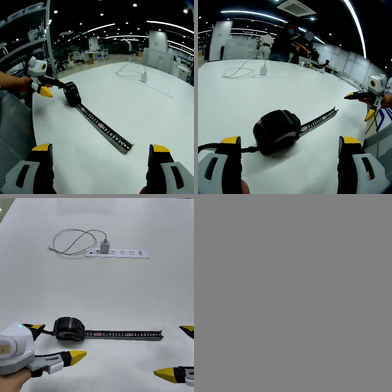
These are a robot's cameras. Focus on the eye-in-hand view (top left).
Do you think the blade at pixel (104, 128) or pixel (118, 38) is closer to the camera?
Options: the blade at pixel (104, 128) | pixel (118, 38)
Answer: the blade at pixel (104, 128)
Do you think pixel (121, 129) or the case at pixel (70, 93) is closer to the camera?
Options: the case at pixel (70, 93) | pixel (121, 129)
Answer: pixel (121, 129)
Do you think pixel (167, 86) or pixel (93, 132) is closer to the camera?
Options: pixel (167, 86) | pixel (93, 132)
Answer: pixel (93, 132)
Do you think pixel (123, 70) or pixel (74, 162) is closer to the camera?
Options: pixel (74, 162) | pixel (123, 70)
Answer: pixel (74, 162)
How far is pixel (145, 134) from me, looking through this camera?
Options: 19.2cm | 29.2cm
Answer: 19.2cm
how far apart the blade at pixel (104, 128) and pixel (123, 70)
Options: 91.6cm | 212.6cm | 60.2cm | 139.6cm
Answer: 60.2cm
How far is pixel (74, 162) from the case at pixel (70, 93)?
Options: 22.8cm | 90.1cm | 45.3cm | 11.5cm
Answer: 22.8cm
